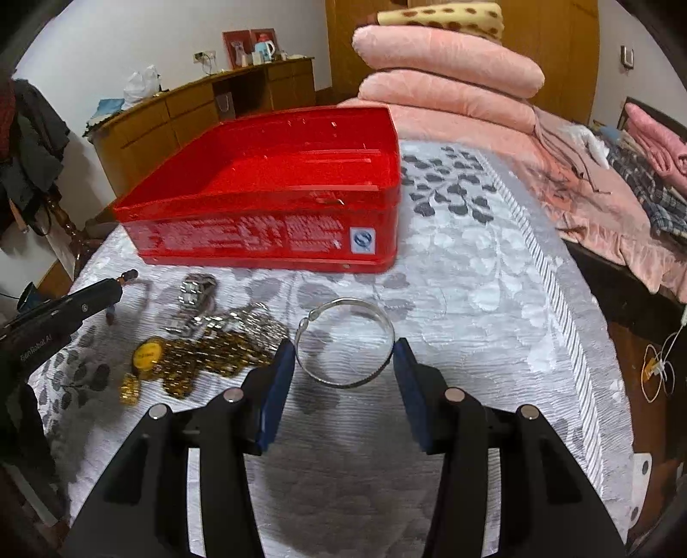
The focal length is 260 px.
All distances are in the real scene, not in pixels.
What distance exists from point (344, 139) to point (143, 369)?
0.338m

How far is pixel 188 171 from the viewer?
0.266 metres

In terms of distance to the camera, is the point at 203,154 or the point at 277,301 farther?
the point at 203,154

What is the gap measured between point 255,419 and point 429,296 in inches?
5.24

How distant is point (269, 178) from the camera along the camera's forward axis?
30.1 centimetres

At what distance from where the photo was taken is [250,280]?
18.8cm

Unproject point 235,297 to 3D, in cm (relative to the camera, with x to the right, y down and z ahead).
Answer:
(-7.8, 1.1, 17.8)

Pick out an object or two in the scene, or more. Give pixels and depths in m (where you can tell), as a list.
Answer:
- silver bangle (344, 341)
- round gold pendant (146, 359): 0.135 m

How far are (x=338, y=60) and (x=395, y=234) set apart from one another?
162.56 inches

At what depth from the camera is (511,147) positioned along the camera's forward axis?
550mm

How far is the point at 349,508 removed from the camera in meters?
0.089

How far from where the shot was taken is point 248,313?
16.6 cm

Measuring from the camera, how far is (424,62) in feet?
1.931

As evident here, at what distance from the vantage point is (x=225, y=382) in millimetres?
135

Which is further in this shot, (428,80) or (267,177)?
(428,80)

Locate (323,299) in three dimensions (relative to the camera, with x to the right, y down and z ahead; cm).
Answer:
(-1.3, 1.2, 17.3)

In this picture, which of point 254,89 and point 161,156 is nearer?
point 161,156

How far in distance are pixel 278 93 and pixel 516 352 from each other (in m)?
2.477
